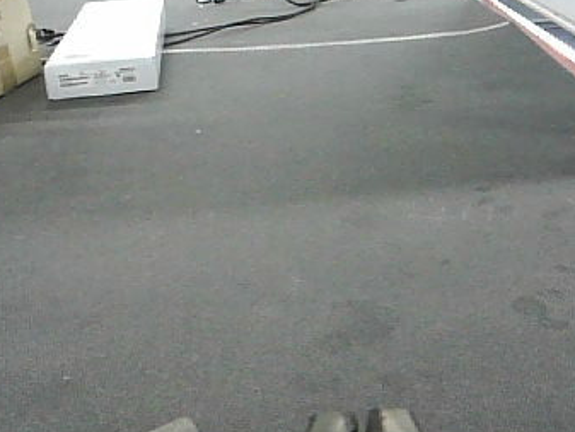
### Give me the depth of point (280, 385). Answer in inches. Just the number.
18.1

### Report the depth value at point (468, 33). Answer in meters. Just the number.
1.358

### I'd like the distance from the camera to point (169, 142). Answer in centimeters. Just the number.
92.3

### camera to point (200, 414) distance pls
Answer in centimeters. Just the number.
44.3

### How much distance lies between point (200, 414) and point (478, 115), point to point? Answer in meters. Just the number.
0.585

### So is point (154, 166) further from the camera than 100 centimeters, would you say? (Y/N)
N

